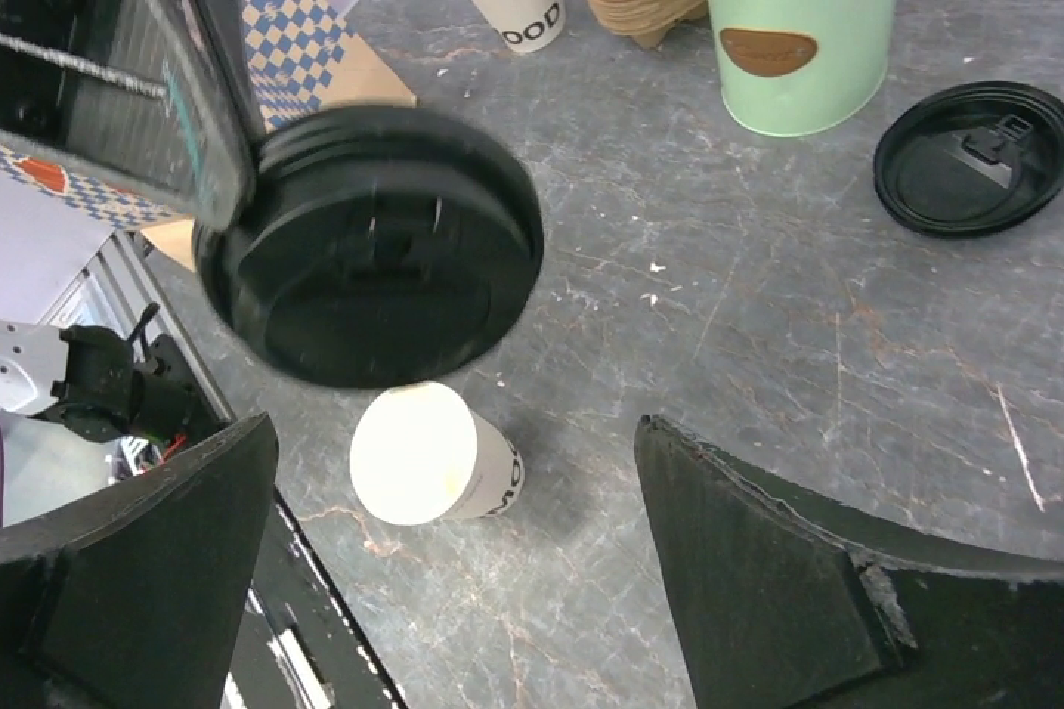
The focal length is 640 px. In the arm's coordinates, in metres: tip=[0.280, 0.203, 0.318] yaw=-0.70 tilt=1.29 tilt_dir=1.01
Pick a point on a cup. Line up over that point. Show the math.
Cup: at (435, 461)
Where the gripper would land: (668, 540)
Gap right in the image ≈ -0.112 m
Gap up in the image ≈ 0.042 m
Image right, in the arm's axes = (cos(yaw), sin(yaw)) = (cos(-0.70), sin(-0.70)) = (0.765, -0.644)
Image up, in the arm's axes = (-sin(yaw), cos(yaw)) = (0.644, 0.765)
Move = gap right × image right + gap up × image up = -0.112 × (0.765, -0.644) + 0.042 × (0.644, 0.765) = (-0.059, 0.104) m
Target = tip + move = (0.280, 0.203) + (-0.059, 0.104) = (0.221, 0.307) m
Distance to move = √((-0.059)² + 0.104²) = 0.120 m
Lined up to begin with (within 0.02 m)? 0.120 ≥ 0.02, so no
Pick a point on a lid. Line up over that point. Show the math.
Lid: at (974, 158)
Where the gripper would land: (668, 540)
Gap right in the image ≈ 0.206 m
Gap up in the image ≈ 0.207 m
Image right, in the arm's axes = (cos(yaw), sin(yaw)) = (cos(-0.70), sin(-0.70)) = (0.765, -0.644)
Image up, in the arm's axes = (-sin(yaw), cos(yaw)) = (0.644, 0.765)
Move = gap right × image right + gap up × image up = 0.206 × (0.765, -0.644) + 0.207 × (0.644, 0.765) = (0.291, 0.026) m
Target = tip + move = (0.280, 0.203) + (0.291, 0.026) = (0.571, 0.229) m
Distance to move = √(0.291² + 0.026²) = 0.292 m
Lined up to begin with (within 0.02 m)? 0.292 ≥ 0.02, so no
